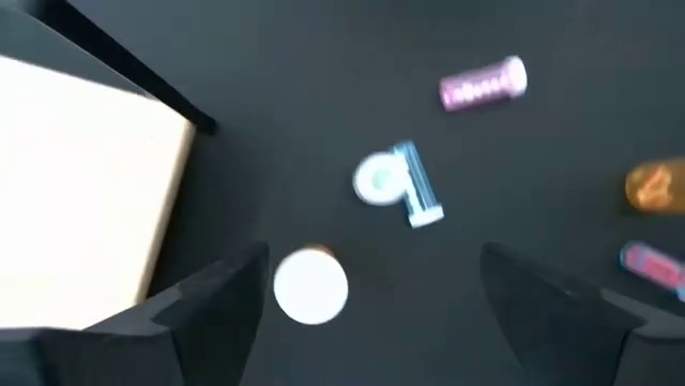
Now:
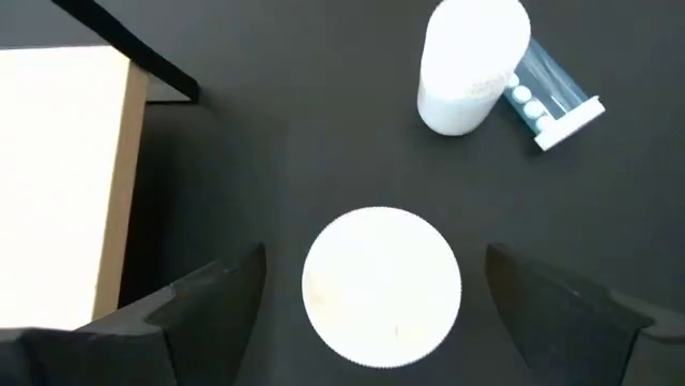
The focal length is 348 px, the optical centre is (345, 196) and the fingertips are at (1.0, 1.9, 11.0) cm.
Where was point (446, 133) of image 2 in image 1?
[366, 202]
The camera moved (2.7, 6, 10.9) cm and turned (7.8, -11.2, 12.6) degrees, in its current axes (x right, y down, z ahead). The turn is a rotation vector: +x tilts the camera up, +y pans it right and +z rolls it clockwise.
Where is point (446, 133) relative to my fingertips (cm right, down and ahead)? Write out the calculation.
Same point in image 1: (366, 202)
Lens distortion: small
With the camera's turn undone = (366, 202) rotated by (-7.8, 11.2, -12.6) degrees = (442, 238)
Parallax in y = 238 - 133 = 105 px
Pixels from centre = 238 - 196 = 42 px
Depth = (focal length × move down - pixels from centre × move ahead) / parallax = (348 × 6 - 42 × 10.9) / 105 = (2088 - 457.8) / 105 = 1630.2 / 105 = 15.5 cm
Right of the camera = (x - centre x) × depth / focal length = (446 - 345) × 15.5 / 348 = 4.5 cm
Down from the camera = (y - centre y) × depth / focal length = (133 - 196) × 15.5 / 348 = -2.8 cm
Offset = (right, down, depth) - fingertips = (4.5, -2.8, 15.5) - (1.0, 1.9, 11.0) = (3.5, -4.7, 4.5) cm
Is that point where the fingertips would close? no
